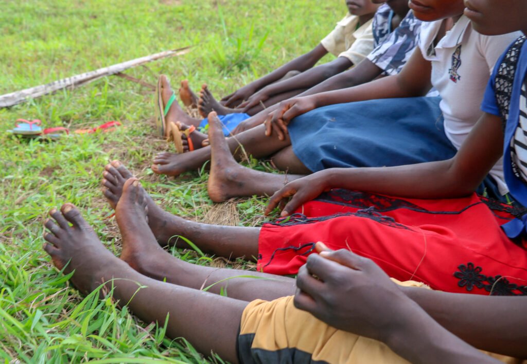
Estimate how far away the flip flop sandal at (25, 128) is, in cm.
304.7
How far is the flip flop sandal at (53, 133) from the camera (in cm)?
313.7
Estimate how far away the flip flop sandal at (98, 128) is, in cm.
320.7
